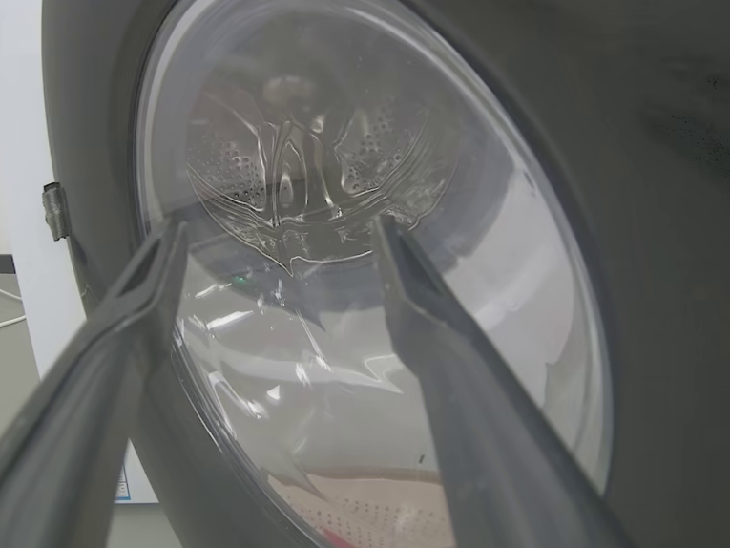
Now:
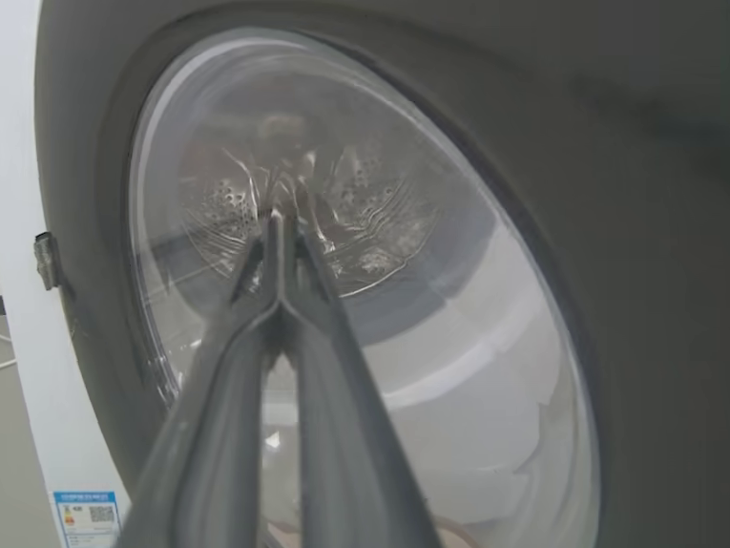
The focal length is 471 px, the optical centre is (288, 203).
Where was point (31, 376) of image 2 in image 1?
[38, 328]
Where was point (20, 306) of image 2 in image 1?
[28, 259]
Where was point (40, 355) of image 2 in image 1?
[48, 308]
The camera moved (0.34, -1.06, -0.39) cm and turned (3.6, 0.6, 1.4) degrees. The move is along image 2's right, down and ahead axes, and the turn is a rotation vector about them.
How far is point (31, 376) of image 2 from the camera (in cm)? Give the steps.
In image 1: (38, 328)
Lens distortion: small
With the camera's turn undone = (38, 328) rotated by (-3.6, -0.6, -1.4) degrees = (30, 367)
Parallax in y = 367 - 376 = -9 px, too small to triangulate
Estimated depth ≈ 46.5 cm
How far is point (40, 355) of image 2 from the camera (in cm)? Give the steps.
In image 1: (48, 308)
Lens distortion: small
With the camera's turn undone = (48, 308) rotated by (-3.6, -0.6, -1.4) degrees = (41, 346)
Parallax in y = 346 - 355 = -9 px, too small to triangulate
Estimated depth ≈ 45.7 cm
